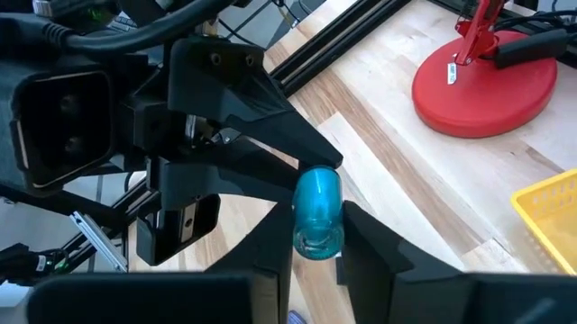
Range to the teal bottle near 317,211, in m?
It's about 0.09 m away.
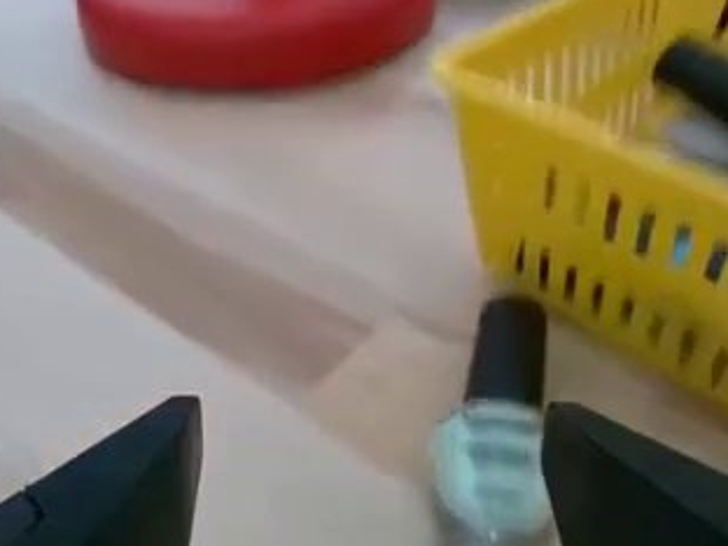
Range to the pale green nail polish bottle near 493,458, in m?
It's about 0.14 m away.
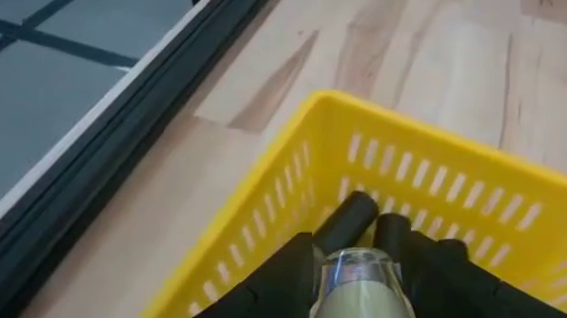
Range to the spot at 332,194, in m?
It's about 0.17 m away.
